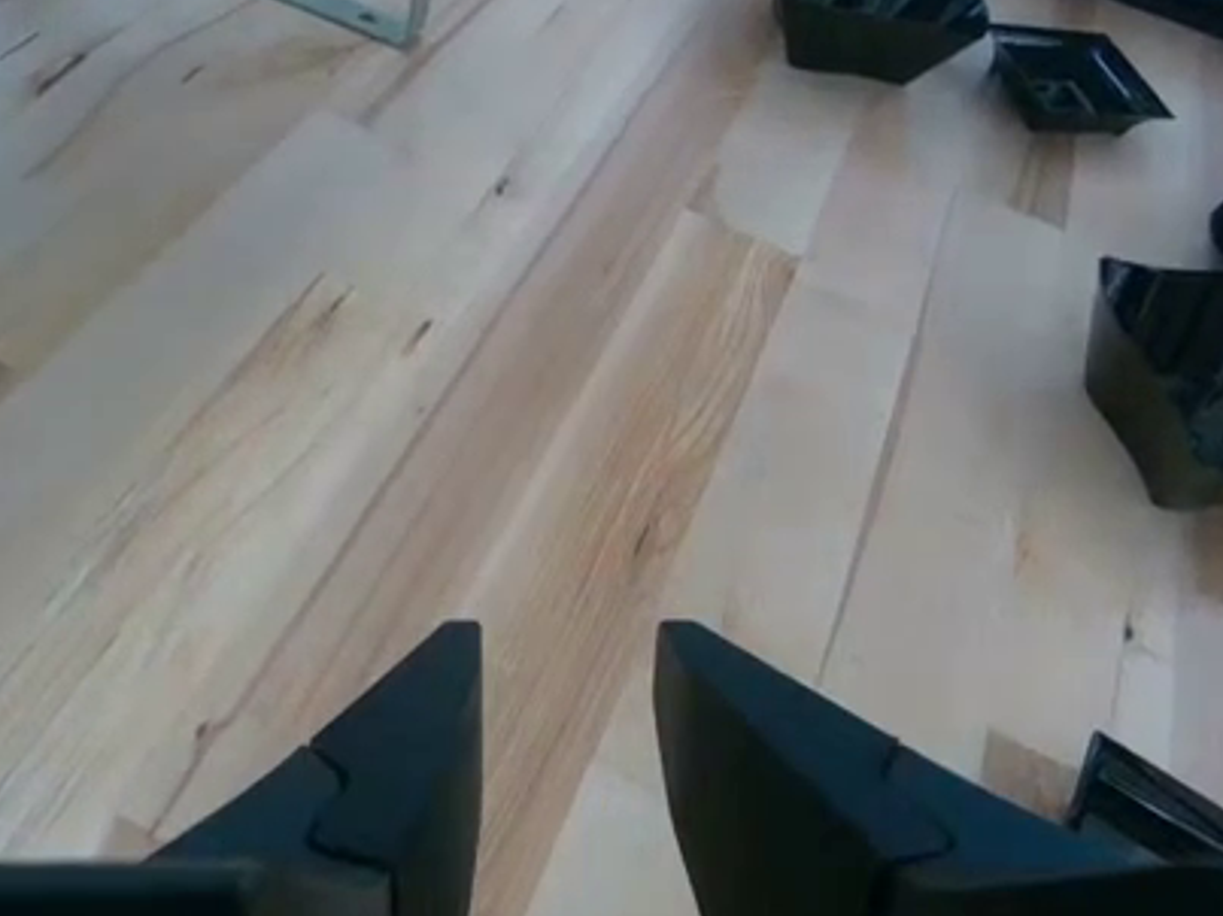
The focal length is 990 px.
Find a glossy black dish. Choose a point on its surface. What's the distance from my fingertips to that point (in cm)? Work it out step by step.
Where the fingertips would meet: at (576, 674), depth ~ 11.0 cm
Glossy black dish: at (1075, 86), depth ~ 42.0 cm
Forward = object depth - fingertip depth = 42.0 - 11.0 = 31.0 cm
Right of the fingertips ~ 24.5 cm
Down from the fingertips ~ -19.9 cm
Total distance = sqrt(forward**2 + right**2 + down**2) = sqrt(31.0**2 + 24.5**2 + (-19.9)**2) = 44.2 cm
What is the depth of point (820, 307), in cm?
32.5
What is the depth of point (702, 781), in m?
0.090
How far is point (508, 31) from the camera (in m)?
0.391
